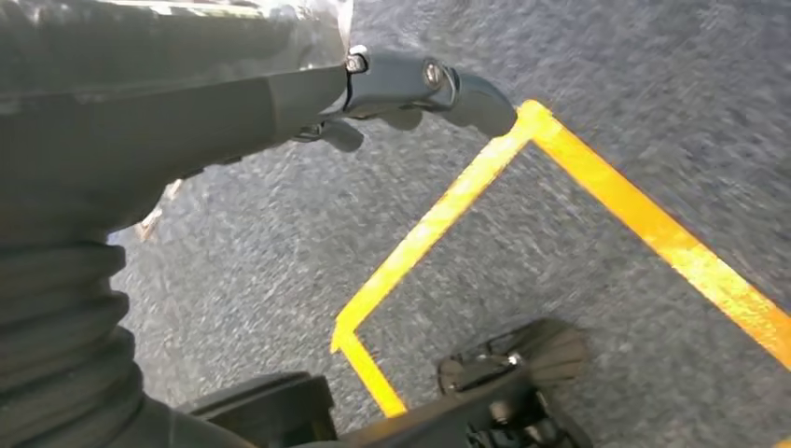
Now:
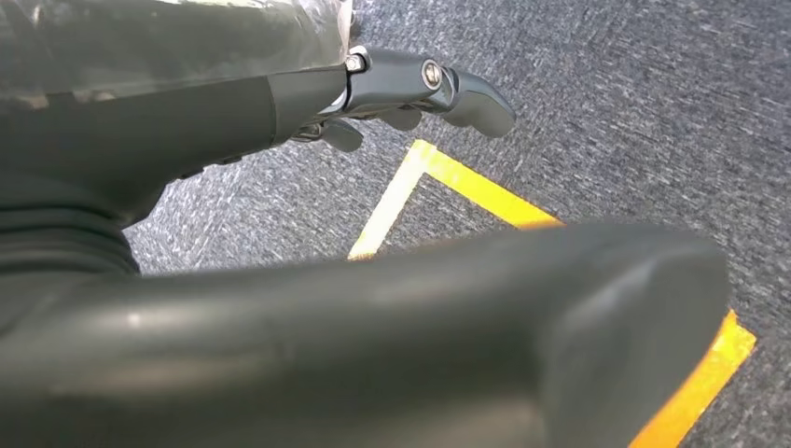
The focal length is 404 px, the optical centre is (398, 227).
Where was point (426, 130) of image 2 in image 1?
[543, 90]
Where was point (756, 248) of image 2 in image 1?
out of view
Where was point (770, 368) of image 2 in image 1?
out of view
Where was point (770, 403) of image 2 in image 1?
out of view
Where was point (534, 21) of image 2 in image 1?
out of view
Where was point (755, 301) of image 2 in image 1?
out of view
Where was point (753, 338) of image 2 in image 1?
out of view
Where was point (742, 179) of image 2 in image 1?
out of view
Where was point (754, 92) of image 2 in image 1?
out of view
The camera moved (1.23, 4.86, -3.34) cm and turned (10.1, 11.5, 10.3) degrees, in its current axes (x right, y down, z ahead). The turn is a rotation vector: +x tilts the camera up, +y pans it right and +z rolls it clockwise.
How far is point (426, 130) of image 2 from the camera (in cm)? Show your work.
Same point in image 1: (543, 90)
Lens distortion: small
With the camera's turn undone = (543, 90) rotated by (-10.1, -11.5, -10.3) degrees = (434, 155)
Shift in y = 155 - 130 = 25 px
Pixels from centre = 155 - 227 = -72 px
Depth = (focal length * move down - pixels from centre * move ahead) / shift = (404 * 4.86 - (-72) * (-3.34)) / 25 = (1963.44 - 240.48) / 25 = 1722.96 / 25 = 68.9 cm
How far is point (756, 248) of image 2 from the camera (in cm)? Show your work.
Same point in image 1: out of view, so can't triangulate
Depth by eye: about 51.8 cm
